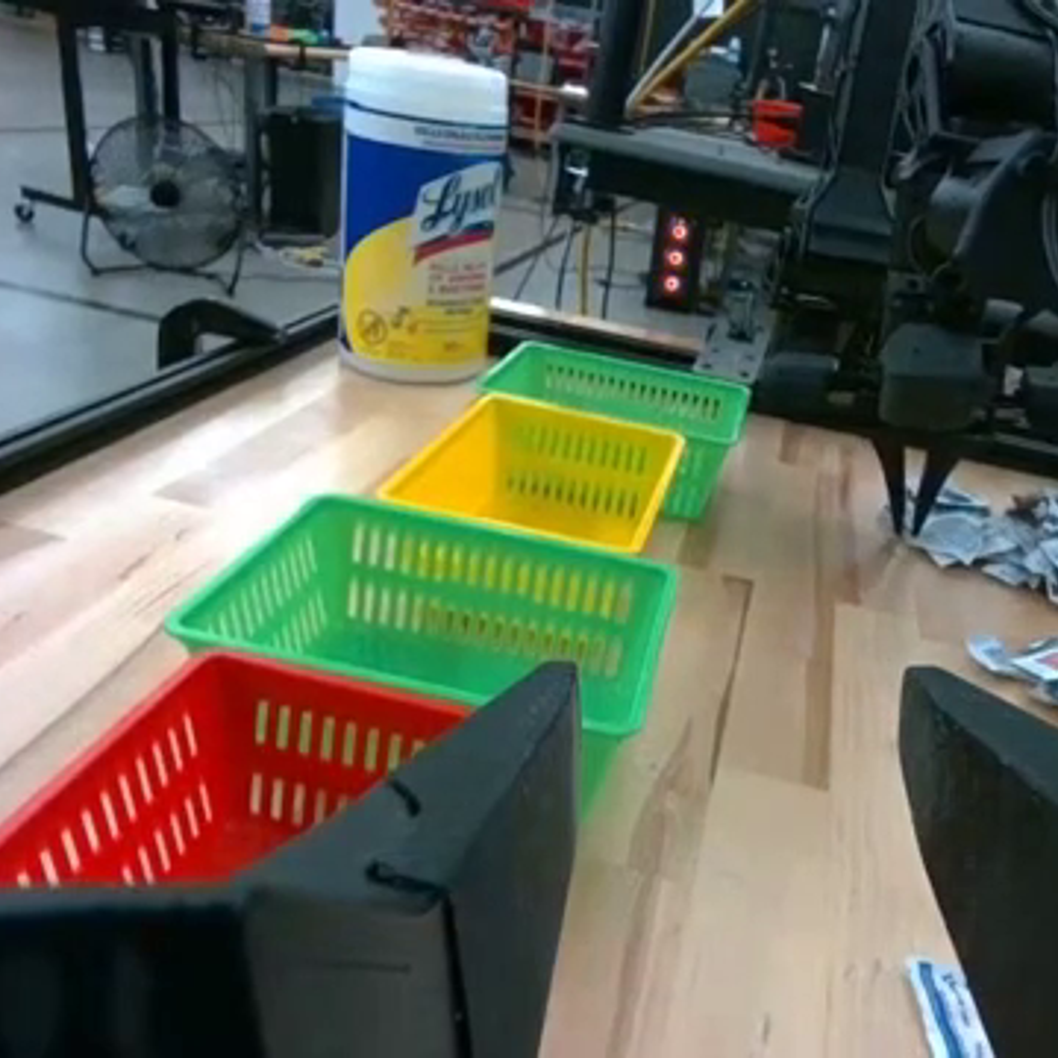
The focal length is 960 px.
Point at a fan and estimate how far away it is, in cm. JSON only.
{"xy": [166, 177], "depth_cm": 322.2}
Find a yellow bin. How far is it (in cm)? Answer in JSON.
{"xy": [539, 468], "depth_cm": 50.0}
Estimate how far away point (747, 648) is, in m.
0.379
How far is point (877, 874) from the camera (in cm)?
28.6
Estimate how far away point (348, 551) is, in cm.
37.8
